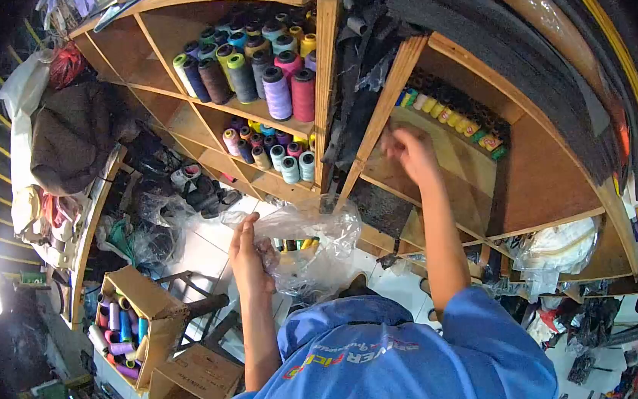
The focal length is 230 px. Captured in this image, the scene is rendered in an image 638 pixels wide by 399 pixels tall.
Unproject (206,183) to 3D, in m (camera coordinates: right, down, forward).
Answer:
(-0.761, -0.116, 1.450)

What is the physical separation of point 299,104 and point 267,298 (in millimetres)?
323

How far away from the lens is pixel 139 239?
1.09 metres

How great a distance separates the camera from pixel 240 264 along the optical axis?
0.32m

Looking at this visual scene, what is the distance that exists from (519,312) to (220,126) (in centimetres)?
150.2

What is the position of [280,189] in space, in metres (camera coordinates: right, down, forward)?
(-0.176, -0.047, 1.060)

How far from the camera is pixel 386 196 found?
0.70m

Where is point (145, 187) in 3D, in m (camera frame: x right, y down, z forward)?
(-1.052, -0.090, 1.127)

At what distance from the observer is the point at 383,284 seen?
1253 millimetres

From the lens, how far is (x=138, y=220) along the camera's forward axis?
1110 millimetres

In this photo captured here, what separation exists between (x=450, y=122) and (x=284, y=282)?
2.043 ft

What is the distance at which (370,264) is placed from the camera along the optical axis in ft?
4.38

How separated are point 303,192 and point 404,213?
1.491ft

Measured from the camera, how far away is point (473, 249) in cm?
59.3

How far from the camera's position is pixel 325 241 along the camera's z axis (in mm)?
673

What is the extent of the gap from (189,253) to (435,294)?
1.59 metres

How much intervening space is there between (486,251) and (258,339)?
26.82 inches

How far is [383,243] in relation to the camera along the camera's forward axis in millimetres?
1008
